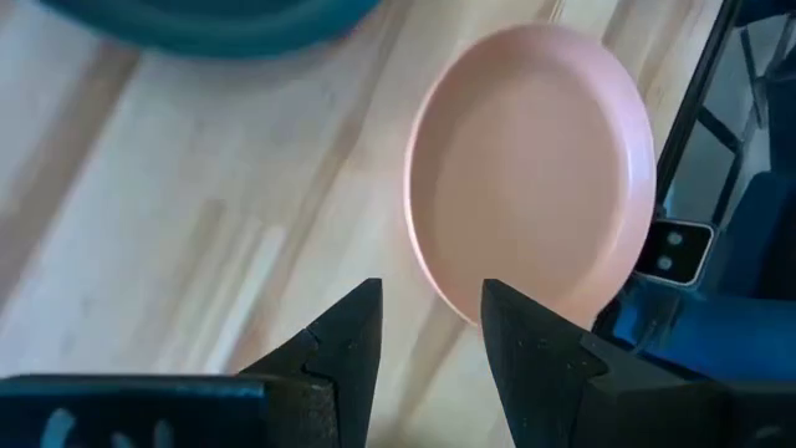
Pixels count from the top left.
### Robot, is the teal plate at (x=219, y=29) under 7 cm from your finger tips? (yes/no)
No

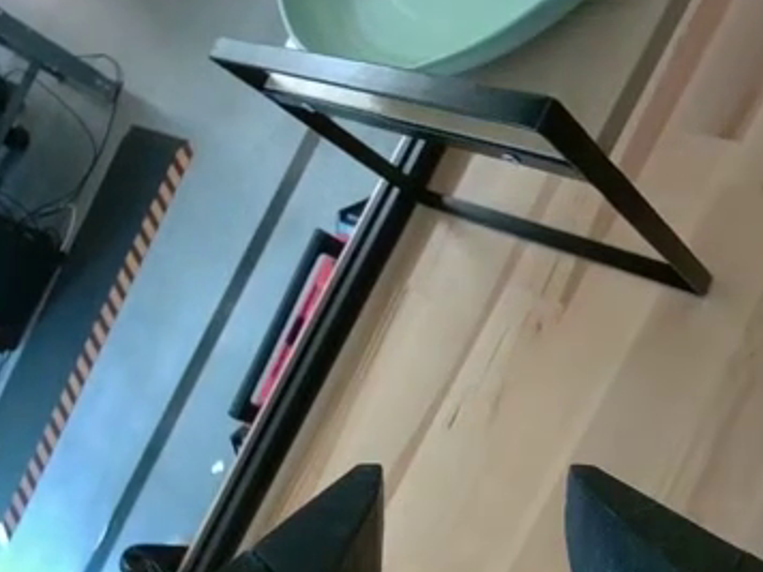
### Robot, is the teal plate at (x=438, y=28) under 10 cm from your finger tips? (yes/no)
No

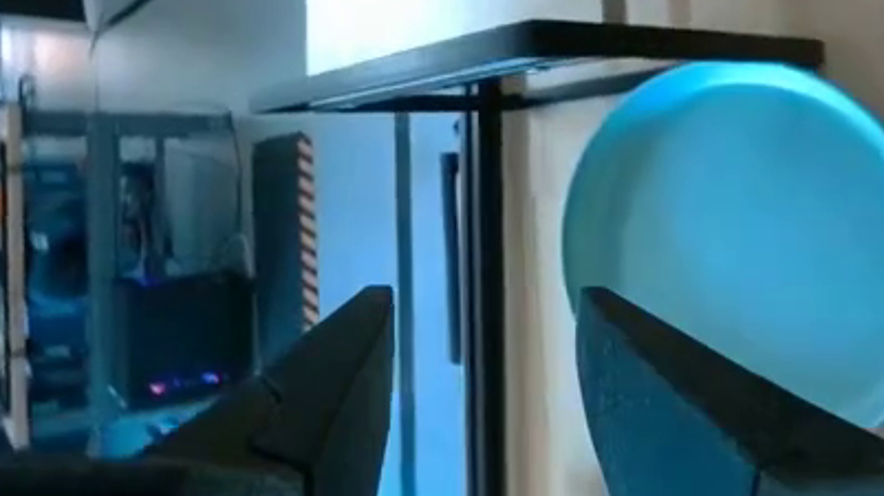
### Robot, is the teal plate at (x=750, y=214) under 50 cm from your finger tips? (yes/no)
Yes

